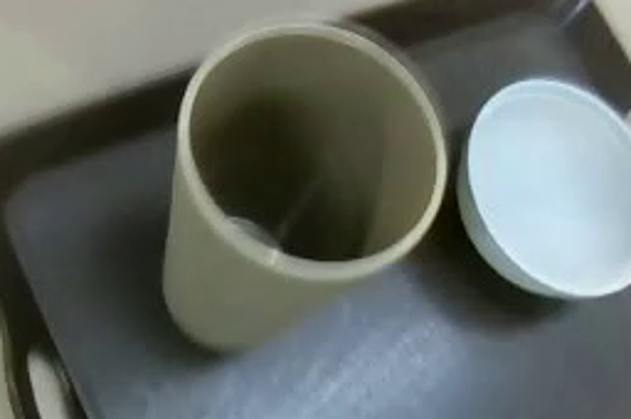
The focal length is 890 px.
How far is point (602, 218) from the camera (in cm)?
42.3
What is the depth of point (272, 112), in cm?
32.4
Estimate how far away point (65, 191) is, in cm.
42.0
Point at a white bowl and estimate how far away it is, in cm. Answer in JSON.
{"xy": [560, 193], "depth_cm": 42.4}
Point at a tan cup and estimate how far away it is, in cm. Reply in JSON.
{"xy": [314, 154], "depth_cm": 34.9}
